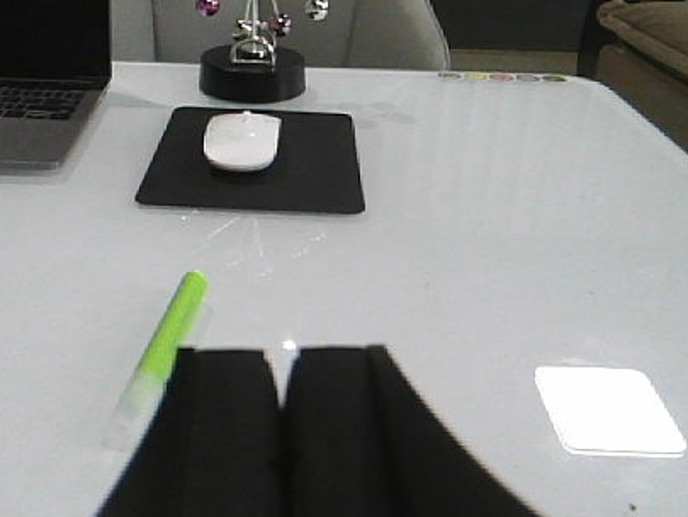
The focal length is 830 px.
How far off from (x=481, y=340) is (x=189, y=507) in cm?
39.1

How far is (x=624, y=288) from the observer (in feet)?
1.738

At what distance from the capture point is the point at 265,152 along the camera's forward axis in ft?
2.045

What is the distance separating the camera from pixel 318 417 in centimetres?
10.4

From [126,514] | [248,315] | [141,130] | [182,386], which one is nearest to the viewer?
[126,514]

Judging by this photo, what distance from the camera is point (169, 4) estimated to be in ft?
3.348

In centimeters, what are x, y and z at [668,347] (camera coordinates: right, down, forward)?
(17.3, 4.7, 47.6)

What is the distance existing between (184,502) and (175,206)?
504 mm

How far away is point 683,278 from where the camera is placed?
54.6 cm

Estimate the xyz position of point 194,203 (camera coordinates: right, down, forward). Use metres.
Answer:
(-0.105, -0.038, 0.581)

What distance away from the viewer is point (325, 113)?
0.758 m

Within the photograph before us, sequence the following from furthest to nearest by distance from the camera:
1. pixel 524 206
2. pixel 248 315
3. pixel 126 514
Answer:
pixel 524 206 → pixel 248 315 → pixel 126 514

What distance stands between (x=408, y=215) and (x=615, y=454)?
0.240 metres

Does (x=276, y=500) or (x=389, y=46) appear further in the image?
(x=389, y=46)

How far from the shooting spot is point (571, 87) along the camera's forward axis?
87.9 cm

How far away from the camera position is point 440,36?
95.0 cm

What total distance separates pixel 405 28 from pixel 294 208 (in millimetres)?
448

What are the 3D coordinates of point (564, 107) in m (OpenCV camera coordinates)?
(0.212, -0.146, 0.823)

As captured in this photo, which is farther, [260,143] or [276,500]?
[260,143]

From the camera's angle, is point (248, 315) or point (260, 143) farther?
point (260, 143)

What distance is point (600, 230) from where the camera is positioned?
0.595m

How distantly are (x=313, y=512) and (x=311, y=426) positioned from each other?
1.5cm

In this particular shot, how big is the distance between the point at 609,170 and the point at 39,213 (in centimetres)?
44.2
